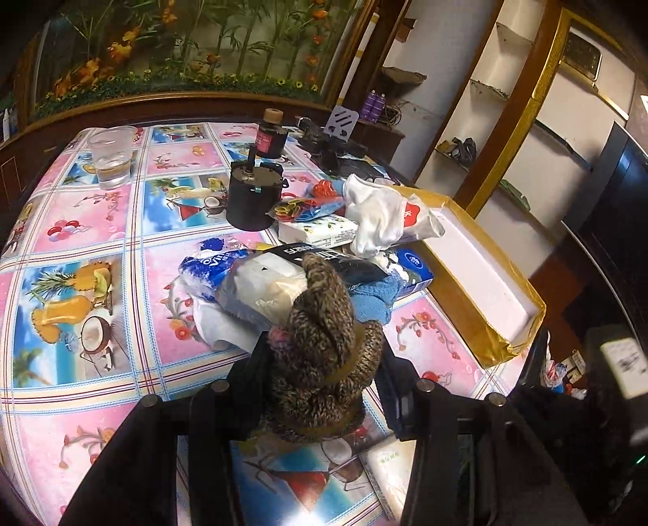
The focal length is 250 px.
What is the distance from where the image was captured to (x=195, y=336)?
0.167 metres

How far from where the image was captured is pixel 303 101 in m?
1.226

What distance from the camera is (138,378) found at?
0.125 metres

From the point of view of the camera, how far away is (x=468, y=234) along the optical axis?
452 mm

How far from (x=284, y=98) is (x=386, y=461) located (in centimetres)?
153.8

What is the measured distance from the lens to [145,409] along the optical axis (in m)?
0.057

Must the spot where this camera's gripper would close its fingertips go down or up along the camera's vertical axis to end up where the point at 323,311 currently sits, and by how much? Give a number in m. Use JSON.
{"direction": "up", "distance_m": 0.023}

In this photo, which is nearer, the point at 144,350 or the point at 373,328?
the point at 373,328

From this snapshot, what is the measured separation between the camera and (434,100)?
1.314 m

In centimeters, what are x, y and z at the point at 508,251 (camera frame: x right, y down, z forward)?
(109.7, -12.1, 117.4)

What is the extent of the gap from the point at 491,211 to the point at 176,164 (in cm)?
151.7

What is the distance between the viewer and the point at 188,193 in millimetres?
281

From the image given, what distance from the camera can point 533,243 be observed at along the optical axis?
3.397 feet

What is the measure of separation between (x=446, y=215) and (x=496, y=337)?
34.4 centimetres

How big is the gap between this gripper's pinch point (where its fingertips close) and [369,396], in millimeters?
88

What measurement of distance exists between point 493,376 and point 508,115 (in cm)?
141.1

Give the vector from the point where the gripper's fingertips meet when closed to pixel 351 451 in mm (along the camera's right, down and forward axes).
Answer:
(21, 92, 11)

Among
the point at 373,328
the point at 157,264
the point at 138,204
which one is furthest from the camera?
the point at 138,204

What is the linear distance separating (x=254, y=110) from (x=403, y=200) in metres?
1.228

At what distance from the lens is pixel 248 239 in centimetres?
25.8

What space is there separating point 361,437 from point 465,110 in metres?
1.642

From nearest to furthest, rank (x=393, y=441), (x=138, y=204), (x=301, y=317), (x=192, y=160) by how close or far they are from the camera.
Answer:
1. (x=301, y=317)
2. (x=393, y=441)
3. (x=138, y=204)
4. (x=192, y=160)

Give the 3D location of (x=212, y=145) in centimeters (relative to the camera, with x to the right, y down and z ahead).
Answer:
(-21.4, -24.8, 40.6)

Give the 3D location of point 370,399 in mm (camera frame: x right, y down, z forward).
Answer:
(38, 100, 176)

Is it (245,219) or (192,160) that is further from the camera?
(192,160)

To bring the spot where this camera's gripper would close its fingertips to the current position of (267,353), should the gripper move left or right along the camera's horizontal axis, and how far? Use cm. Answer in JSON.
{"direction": "left", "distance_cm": 2.1}

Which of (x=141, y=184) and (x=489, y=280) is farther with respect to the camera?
(x=489, y=280)
